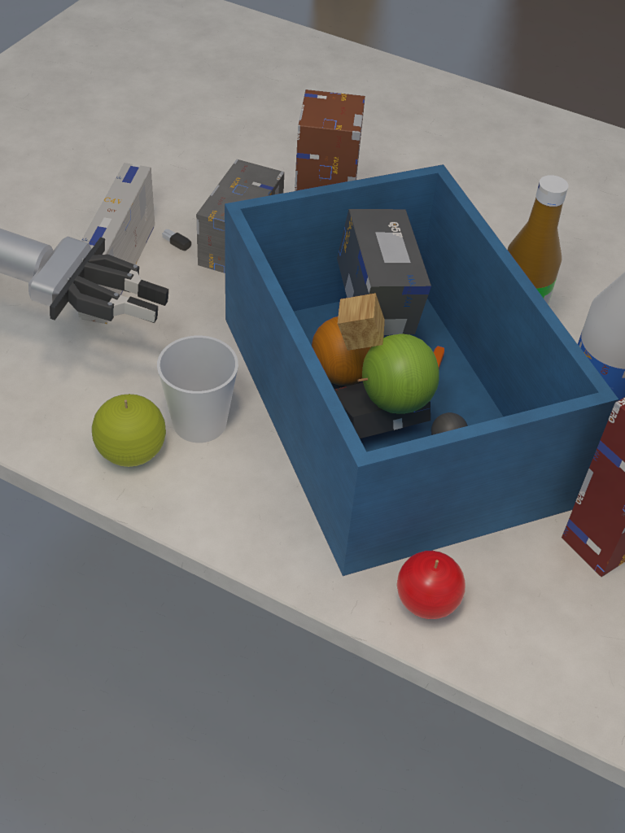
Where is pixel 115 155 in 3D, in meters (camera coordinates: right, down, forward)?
(-0.272, -0.361, 1.473)

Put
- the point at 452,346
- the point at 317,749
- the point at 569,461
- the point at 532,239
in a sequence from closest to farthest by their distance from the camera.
the point at 569,461, the point at 532,239, the point at 452,346, the point at 317,749

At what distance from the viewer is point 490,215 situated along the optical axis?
4.700 feet

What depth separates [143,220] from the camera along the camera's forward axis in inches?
52.00

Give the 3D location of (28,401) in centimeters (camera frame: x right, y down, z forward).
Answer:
(-31.0, -1.6, 116.5)

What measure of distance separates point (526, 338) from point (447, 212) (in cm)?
19.5

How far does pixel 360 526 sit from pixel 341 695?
0.721 m

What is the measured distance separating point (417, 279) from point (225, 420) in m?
0.252

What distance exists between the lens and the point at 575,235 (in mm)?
1414

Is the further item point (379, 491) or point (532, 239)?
point (532, 239)

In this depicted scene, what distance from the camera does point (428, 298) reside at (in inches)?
51.42

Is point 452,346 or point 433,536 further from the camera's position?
point 452,346

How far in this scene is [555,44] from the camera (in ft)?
9.760

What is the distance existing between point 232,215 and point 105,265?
0.472 ft

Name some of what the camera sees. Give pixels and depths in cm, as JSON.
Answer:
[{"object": "box", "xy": [385, 266], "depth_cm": 111.5}, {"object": "cup", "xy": [198, 374], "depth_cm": 114.8}]

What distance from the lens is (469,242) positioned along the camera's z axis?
3.822 feet

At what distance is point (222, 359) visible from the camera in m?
1.124

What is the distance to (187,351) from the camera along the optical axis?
112.4 centimetres
